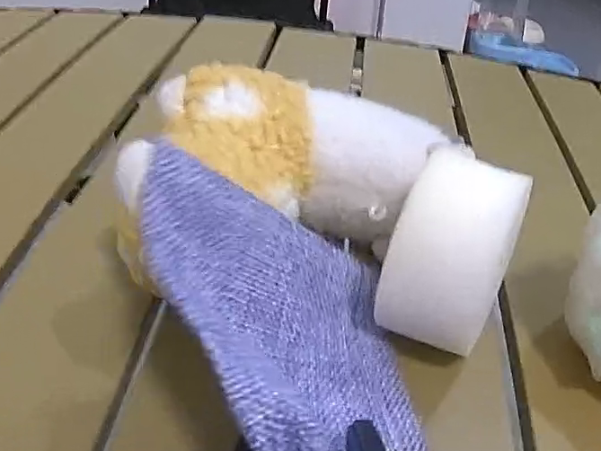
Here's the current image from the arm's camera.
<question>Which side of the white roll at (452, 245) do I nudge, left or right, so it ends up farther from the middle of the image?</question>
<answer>Left</answer>
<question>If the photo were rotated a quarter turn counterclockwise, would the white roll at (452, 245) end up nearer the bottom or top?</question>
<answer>Top</answer>
